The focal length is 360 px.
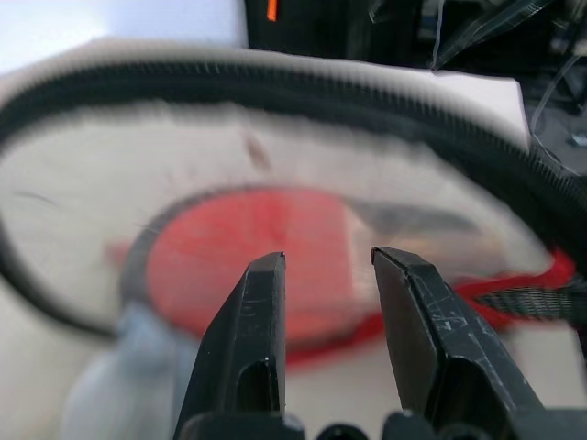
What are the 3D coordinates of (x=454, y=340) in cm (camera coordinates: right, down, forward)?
(2.8, 2.0, 6.1)

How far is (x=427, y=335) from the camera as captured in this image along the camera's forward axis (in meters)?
0.063

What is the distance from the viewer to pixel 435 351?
0.198ft

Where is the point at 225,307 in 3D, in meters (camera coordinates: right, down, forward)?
(-0.014, 0.017, 0.073)

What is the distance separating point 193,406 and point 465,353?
0.045 meters

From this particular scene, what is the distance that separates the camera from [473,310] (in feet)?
0.228

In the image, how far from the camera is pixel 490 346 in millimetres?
62

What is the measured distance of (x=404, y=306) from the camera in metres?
0.074

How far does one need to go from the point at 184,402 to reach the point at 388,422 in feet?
0.106

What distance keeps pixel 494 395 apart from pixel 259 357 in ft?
0.120

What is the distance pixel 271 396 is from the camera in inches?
2.47

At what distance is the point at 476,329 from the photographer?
65mm

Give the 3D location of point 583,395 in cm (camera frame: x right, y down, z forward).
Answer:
(13.4, 7.9, 16.4)

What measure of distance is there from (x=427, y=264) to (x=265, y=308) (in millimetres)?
39

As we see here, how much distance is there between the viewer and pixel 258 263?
90mm

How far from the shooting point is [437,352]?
2.36 inches

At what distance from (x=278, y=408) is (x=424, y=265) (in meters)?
0.044
